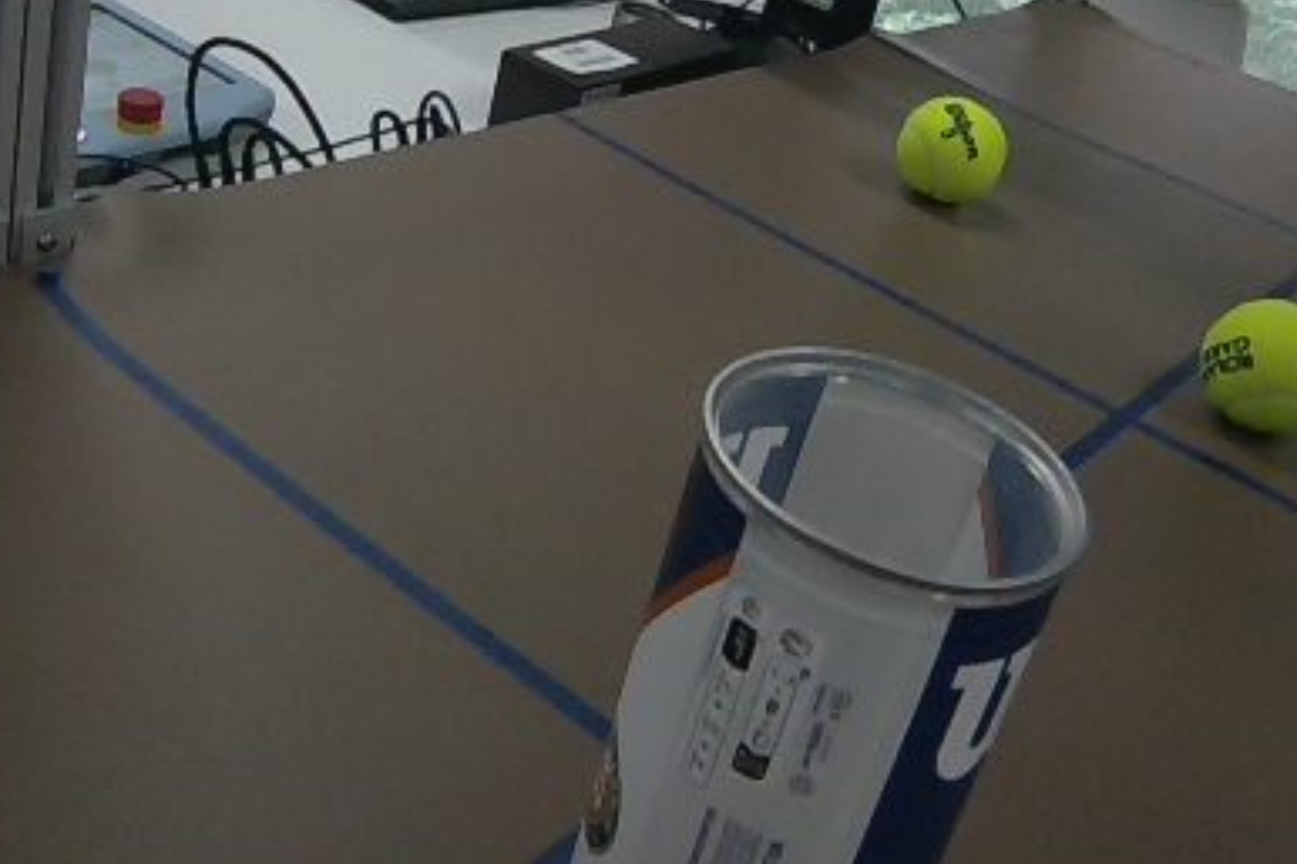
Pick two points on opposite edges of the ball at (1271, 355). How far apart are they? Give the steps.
True size: about 6.9 cm
Edges: (1271, 300), (1271, 432)
Size in the image = 432 - 300 = 132 px
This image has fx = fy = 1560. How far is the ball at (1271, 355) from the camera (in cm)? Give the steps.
Distance = focal length * true size / size in the image = 1560 * 6.9 / 132 = 81.5 cm
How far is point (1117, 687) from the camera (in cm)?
59.9
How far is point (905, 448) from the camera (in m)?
0.333
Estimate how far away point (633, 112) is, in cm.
102.8
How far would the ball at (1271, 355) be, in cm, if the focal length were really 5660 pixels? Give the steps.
Distance = focal length * true size / size in the image = 5660 * 6.9 / 132 = 295.9 cm
